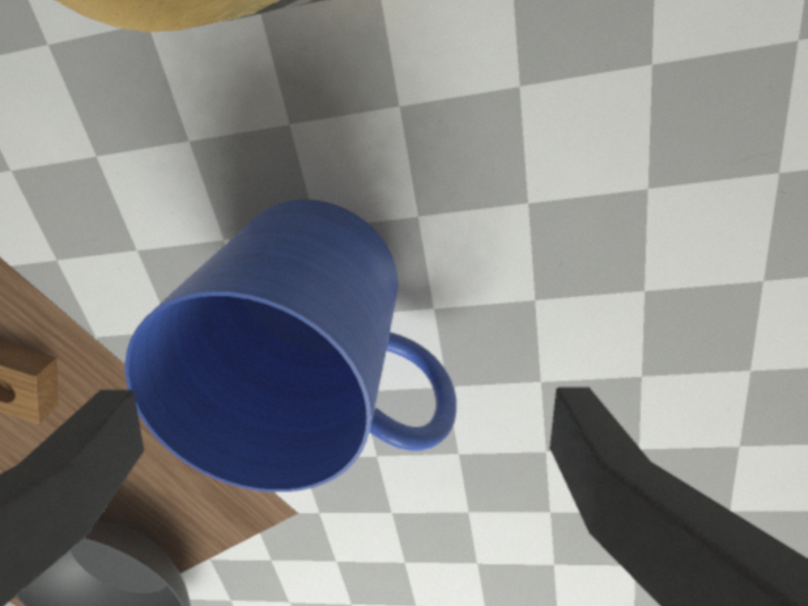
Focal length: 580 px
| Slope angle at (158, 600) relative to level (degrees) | 36 degrees |
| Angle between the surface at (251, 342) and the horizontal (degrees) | 87 degrees |
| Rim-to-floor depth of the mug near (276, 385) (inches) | 3.7 inches |
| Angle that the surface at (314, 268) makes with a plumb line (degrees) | 2 degrees |
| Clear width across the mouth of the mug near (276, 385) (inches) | 3.6 inches |
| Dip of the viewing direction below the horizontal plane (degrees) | 59 degrees |
